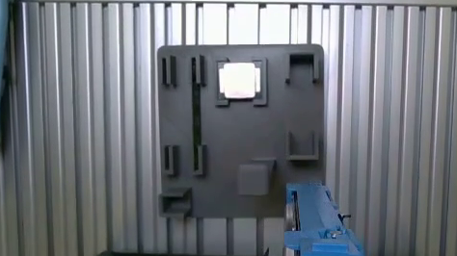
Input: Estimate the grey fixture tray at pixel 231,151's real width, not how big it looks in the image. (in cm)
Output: Something like 20.3 cm.
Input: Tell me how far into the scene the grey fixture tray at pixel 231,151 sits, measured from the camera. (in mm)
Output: About 474 mm.
